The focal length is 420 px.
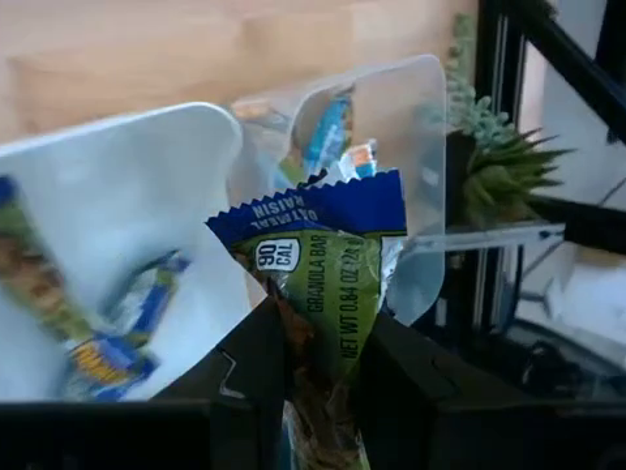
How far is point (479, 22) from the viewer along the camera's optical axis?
435 millimetres

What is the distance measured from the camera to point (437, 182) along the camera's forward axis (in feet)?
1.360

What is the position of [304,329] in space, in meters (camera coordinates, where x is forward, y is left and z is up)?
(0.085, 0.002, -0.019)

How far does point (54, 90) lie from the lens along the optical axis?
200 mm

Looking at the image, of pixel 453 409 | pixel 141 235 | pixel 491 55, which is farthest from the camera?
pixel 491 55

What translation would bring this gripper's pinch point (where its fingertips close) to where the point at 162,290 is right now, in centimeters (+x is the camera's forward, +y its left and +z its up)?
(13.0, 8.8, -1.2)

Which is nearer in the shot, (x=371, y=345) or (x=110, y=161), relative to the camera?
(x=371, y=345)

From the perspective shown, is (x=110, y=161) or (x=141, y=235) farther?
(x=141, y=235)

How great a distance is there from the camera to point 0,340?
20.2 cm

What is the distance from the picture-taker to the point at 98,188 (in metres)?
0.223

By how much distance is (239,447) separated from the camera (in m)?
0.035

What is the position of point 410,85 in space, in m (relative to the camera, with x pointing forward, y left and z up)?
(0.392, -0.087, 0.135)

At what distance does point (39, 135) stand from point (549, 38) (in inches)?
16.78

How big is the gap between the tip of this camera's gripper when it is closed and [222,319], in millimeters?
216

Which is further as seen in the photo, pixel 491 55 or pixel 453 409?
pixel 491 55

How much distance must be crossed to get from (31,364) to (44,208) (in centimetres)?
8.5

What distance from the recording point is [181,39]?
0.778ft

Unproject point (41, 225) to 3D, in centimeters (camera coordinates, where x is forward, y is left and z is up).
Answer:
(20.6, 14.1, 0.5)

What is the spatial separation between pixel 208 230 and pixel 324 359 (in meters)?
0.208

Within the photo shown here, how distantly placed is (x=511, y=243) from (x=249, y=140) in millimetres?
321

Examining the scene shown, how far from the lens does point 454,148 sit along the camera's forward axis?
0.393 m

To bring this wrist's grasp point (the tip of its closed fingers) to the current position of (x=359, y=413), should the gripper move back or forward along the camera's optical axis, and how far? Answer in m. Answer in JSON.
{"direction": "back", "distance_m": 0.026}

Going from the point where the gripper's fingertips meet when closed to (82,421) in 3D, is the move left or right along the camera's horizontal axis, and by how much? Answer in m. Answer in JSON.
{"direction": "left", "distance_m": 0.019}

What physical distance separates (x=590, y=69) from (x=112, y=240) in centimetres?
41.9

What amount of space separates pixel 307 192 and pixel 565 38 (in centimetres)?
41.9

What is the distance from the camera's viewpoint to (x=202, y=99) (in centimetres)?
25.7

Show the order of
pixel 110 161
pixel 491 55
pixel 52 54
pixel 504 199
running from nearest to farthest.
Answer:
pixel 52 54 < pixel 110 161 < pixel 504 199 < pixel 491 55
